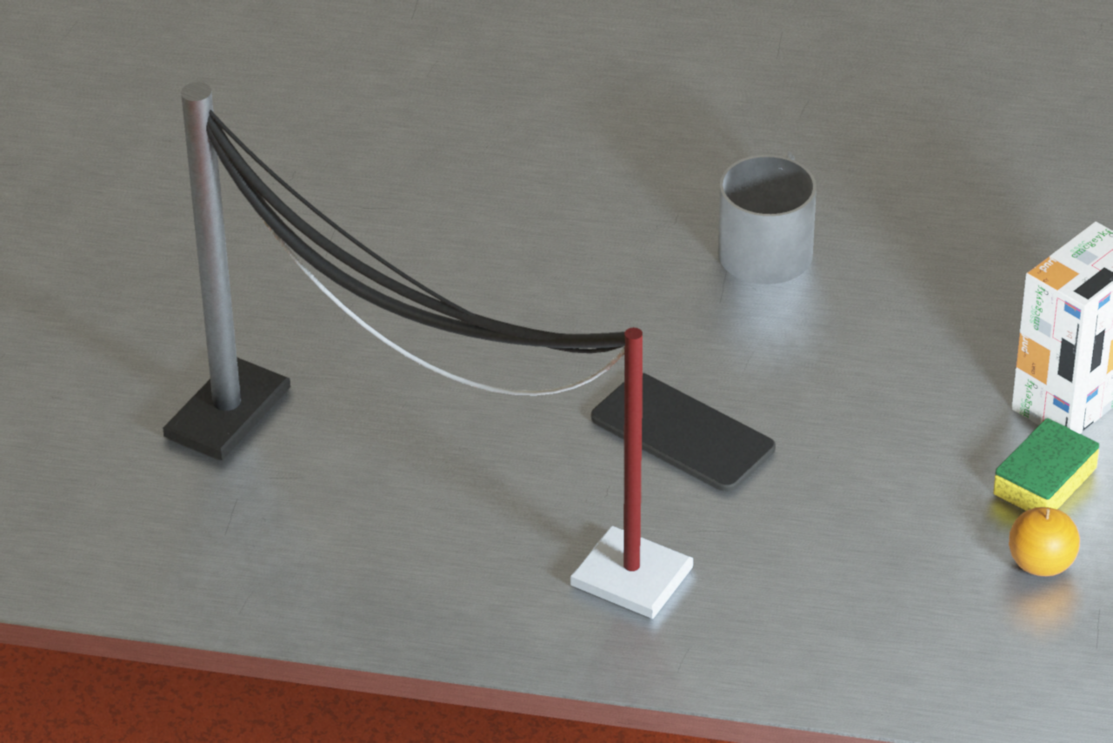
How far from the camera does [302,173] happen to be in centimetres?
348.3

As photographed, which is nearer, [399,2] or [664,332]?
[664,332]

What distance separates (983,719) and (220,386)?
75.5 cm

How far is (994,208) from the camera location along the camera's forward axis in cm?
343.4

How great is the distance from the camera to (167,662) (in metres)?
3.04

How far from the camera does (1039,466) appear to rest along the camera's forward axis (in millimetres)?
3124

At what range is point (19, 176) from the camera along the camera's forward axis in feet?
11.43

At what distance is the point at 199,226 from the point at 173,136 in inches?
18.96

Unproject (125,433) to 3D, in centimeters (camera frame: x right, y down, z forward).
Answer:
(-39.2, 5.7, 321.1)

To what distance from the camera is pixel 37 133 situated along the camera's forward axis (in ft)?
11.59

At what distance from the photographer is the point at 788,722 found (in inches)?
115.97

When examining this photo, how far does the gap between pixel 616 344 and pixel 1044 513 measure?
429 millimetres

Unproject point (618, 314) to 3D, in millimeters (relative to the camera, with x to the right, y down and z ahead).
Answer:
(59, -54, 3325)

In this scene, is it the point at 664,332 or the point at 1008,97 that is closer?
the point at 664,332

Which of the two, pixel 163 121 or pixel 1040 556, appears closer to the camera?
pixel 1040 556

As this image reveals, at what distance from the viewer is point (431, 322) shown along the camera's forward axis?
2.99 m

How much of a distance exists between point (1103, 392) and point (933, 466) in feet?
0.56
